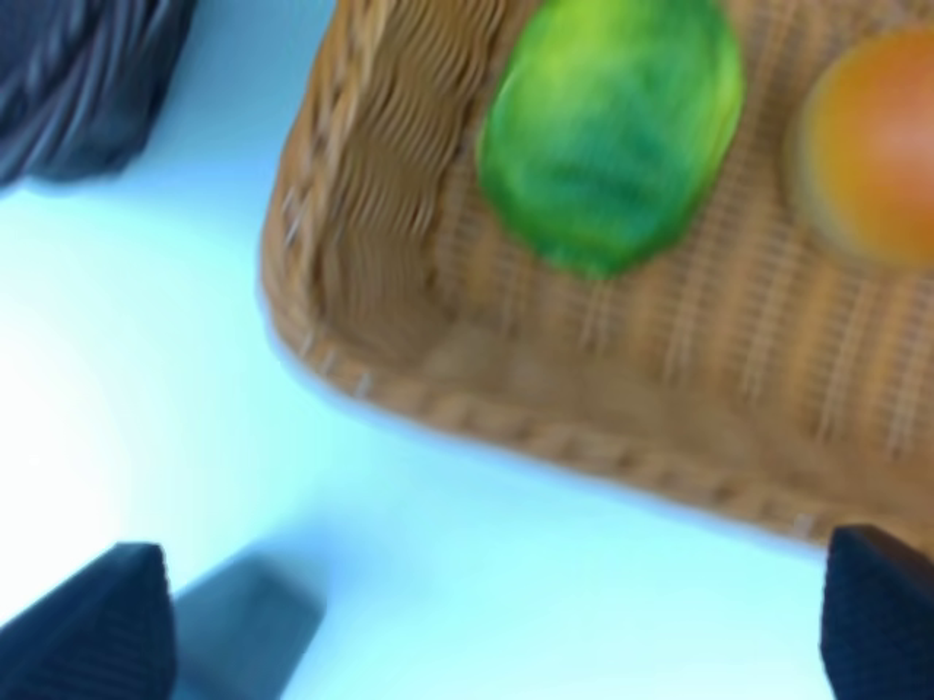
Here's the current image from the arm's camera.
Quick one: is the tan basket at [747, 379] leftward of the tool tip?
No.
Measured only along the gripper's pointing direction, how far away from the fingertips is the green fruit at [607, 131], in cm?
12.5 cm.
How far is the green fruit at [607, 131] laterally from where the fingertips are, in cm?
Right: 3.1 cm.
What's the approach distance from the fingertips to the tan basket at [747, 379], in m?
0.146 m.
